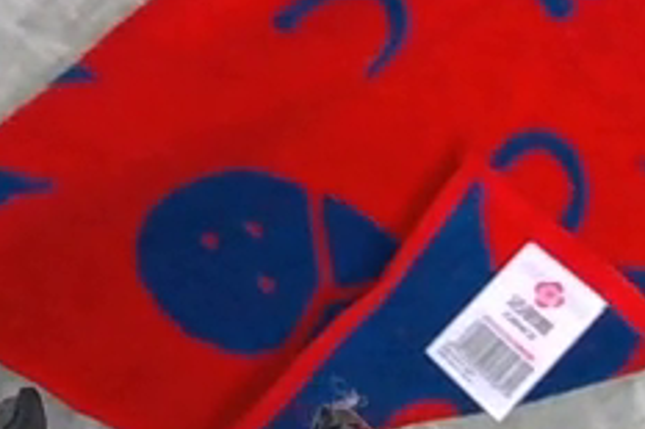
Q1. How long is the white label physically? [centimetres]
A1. Around 4.9 cm, longest side.

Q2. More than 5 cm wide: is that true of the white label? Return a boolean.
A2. False

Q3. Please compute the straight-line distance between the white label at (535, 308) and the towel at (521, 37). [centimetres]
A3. 8.8 cm or so.

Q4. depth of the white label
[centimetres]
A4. That's 33.1 cm.

